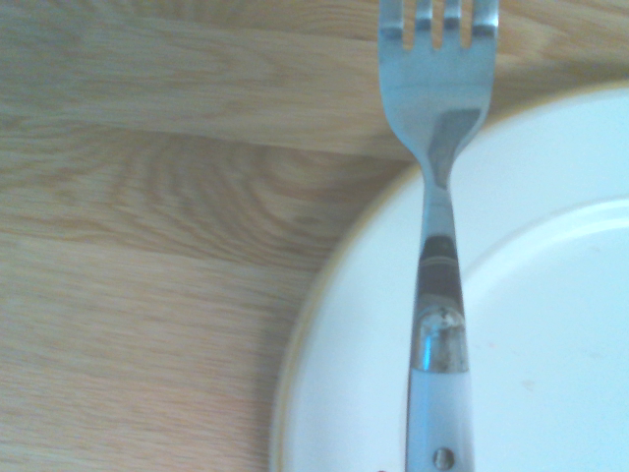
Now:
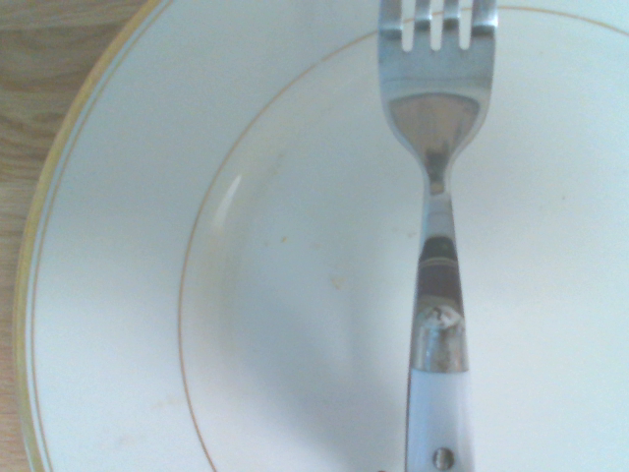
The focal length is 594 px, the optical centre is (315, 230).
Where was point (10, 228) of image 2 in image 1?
[270, 305]
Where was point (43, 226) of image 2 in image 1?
[329, 315]
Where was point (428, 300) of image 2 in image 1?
moved
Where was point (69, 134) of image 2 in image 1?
[356, 246]
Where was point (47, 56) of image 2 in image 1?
[315, 173]
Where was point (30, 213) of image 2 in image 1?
[320, 304]
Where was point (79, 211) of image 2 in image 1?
[356, 308]
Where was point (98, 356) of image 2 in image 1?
[359, 426]
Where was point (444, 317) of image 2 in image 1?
moved
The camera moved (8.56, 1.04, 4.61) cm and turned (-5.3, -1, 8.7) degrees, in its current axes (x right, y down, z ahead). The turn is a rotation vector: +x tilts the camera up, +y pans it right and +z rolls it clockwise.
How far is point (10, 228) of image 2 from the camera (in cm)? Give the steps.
Same point in image 1: (270, 305)
Lens distortion: small
Without the rotation = (270, 305) rotated by (5.3, 1, -8.7) degrees = (288, 255)
Disparity in x = 288 - 10 = 278 px
Pixels from centre = 288 - 315 = -27 px
Depth = (focal length * move right - pixels from centre * move ahead) / disparity = (594 * 8.56 - (-27) * 4.61) / 278 = (5084.64 - (-124.47)) / 278 = 5209.11 / 278 = 18.7 cm
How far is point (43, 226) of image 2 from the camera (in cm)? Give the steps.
Same point in image 1: (329, 315)
Lens distortion: small
Without the rotation = (329, 315) rotated by (5.3, 1, -8.7) degrees = (348, 256)
Disparity in x = 348 - 43 = 305 px
Pixels from centre = 348 - 315 = 33 px
Depth = (focal length * move right - pixels from centre * move ahead) / disparity = (594 * 8.56 - 33 * 4.61) / 305 = (5084.64 - 152.13) / 305 = 4932.51 / 305 = 16.2 cm
